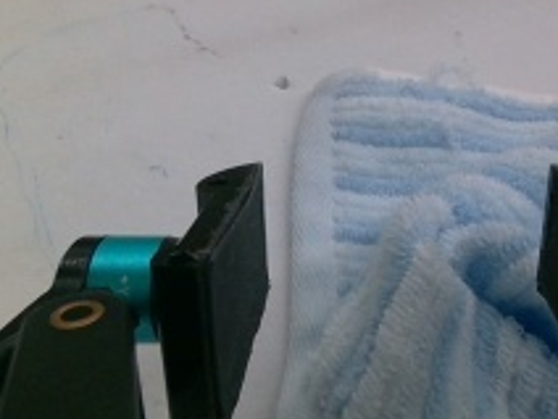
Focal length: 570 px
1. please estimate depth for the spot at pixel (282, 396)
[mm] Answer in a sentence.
The spot at pixel (282, 396) lies at roughly 139 millimeters from the camera.
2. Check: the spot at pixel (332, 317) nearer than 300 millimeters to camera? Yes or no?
Yes
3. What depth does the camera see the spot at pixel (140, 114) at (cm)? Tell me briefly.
The depth of the spot at pixel (140, 114) is 20.0 centimeters.
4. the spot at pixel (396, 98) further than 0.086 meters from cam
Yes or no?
Yes
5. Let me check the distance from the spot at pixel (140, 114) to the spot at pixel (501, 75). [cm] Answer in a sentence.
The spot at pixel (140, 114) and the spot at pixel (501, 75) sit about 14.0 centimeters from each other.
